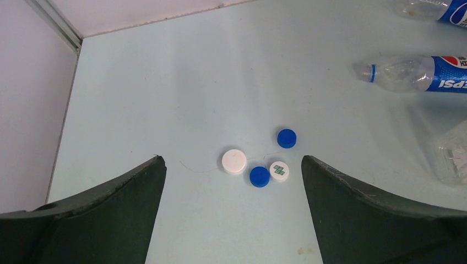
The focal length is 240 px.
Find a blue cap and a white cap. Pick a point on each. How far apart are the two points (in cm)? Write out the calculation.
Blue cap: at (260, 175), depth ≈ 35.7 cm
White cap: at (234, 158), depth ≈ 37.4 cm
Offset across the image ≈ 4.6 cm
Depth offset = 37.4 - 35.7 = 1.7 cm
Straight-line distance = √(offset across the image² + depth offset²) = √(4.6² + 1.7²) = 4.9 cm
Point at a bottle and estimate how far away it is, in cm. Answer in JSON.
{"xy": [406, 73], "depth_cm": 37.7}
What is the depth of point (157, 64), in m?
0.508
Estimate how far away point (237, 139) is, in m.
0.400
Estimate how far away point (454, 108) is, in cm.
37.7
